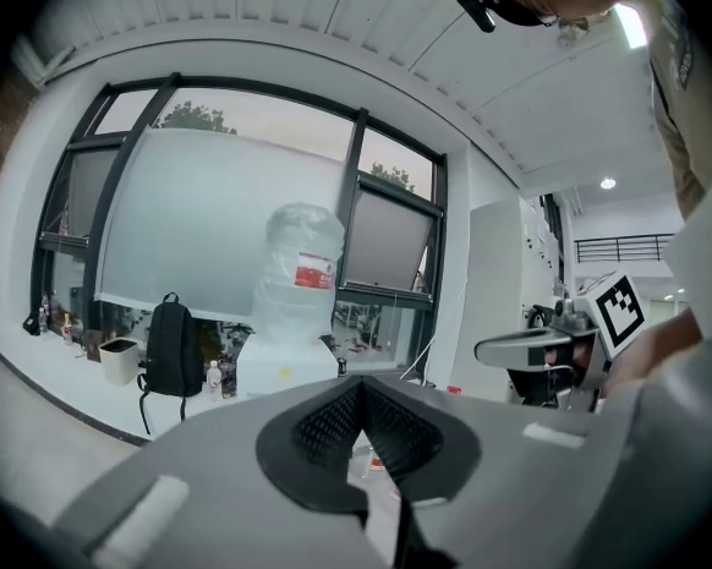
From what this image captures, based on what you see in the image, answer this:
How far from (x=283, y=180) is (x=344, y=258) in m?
0.67

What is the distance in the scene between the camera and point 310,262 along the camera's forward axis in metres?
0.54

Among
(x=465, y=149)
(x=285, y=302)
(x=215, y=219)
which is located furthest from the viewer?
(x=465, y=149)

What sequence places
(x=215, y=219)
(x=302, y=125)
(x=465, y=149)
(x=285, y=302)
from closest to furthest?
(x=285, y=302), (x=215, y=219), (x=302, y=125), (x=465, y=149)

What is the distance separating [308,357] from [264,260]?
0.33 meters

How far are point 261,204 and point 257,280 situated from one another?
75.3cm

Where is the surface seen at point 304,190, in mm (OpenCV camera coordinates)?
(-350, -630, 1138)

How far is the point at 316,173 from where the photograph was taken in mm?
1166

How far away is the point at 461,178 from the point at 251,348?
195.4 cm

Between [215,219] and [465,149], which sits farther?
[465,149]

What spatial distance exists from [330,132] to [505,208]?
4.653 feet

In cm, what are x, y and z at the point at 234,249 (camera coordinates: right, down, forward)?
(-73.4, -21.4, 99.5)

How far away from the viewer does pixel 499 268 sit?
3.400ft

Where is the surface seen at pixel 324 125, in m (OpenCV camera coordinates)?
(-0.255, -1.257, 1.186)

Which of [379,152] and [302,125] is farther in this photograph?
[379,152]

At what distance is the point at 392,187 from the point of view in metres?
1.32

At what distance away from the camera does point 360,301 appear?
1.25 metres

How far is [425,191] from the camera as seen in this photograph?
160.5 cm

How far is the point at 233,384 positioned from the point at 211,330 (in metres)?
0.39

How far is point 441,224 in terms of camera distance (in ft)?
5.08

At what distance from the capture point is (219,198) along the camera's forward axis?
36.92 inches

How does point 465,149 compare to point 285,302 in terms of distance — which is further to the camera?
point 465,149

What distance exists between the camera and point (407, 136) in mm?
1455
